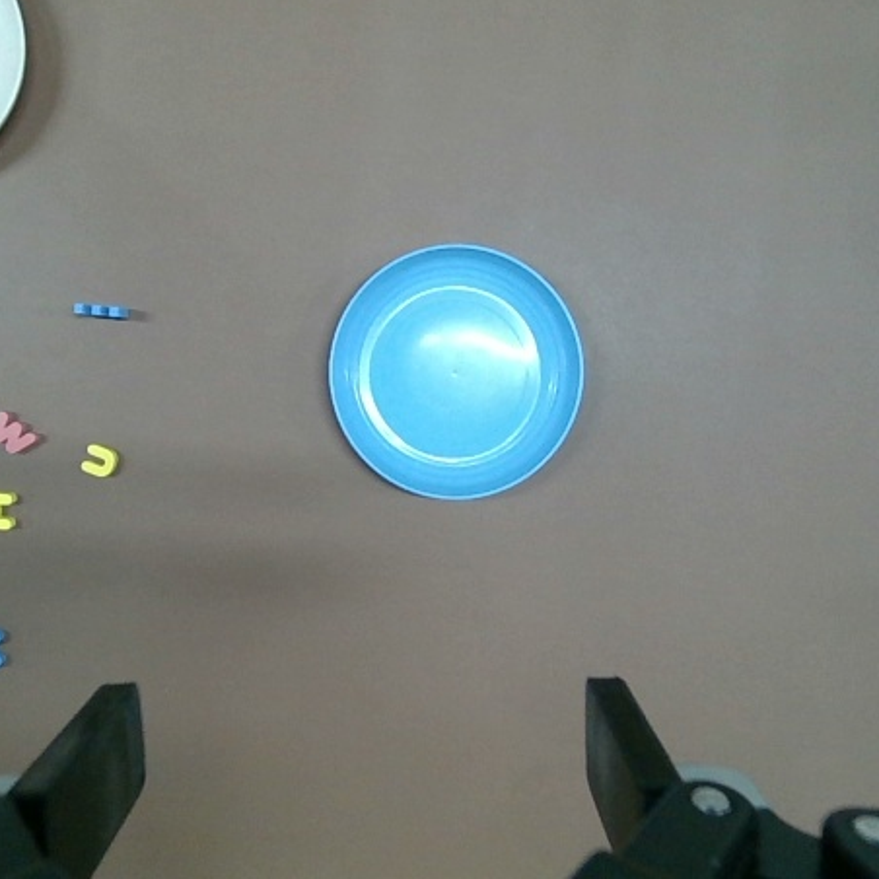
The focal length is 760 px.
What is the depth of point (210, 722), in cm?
61.4
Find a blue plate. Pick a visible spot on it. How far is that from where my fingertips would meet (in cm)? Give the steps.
Where the fingertips would meet: pixel (367, 689), depth ≈ 16.4 cm
Blue plate: pixel (457, 364), depth ≈ 60.1 cm
Forward = object depth − fingertip depth = 60.1 − 16.4 = 43.7 cm
Right of the fingertips ≈ 4.4 cm
Down from the fingertips ≈ -10.0 cm
Total distance = √(forward² + right² + down²) = √(43.7² + 4.4² + (-10.0)²) = 45.0 cm
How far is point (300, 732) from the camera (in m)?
0.61
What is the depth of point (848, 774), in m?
0.62
